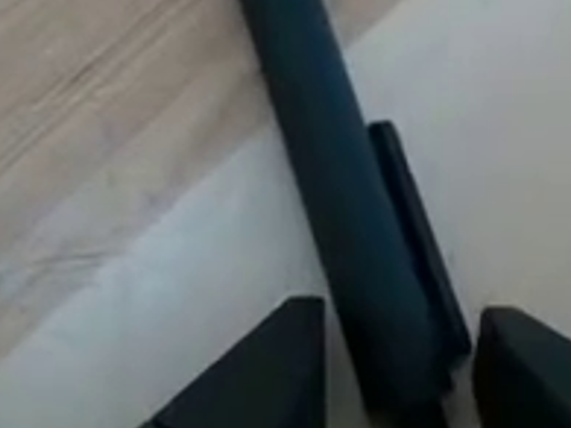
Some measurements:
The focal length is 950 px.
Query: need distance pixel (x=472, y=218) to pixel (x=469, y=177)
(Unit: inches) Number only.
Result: 0.2
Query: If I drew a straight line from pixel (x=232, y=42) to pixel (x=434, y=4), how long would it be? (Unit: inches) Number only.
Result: 1.1
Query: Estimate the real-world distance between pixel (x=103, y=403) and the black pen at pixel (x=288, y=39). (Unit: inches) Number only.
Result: 1.9
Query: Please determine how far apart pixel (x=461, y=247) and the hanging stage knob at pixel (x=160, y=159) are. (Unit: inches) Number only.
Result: not in view
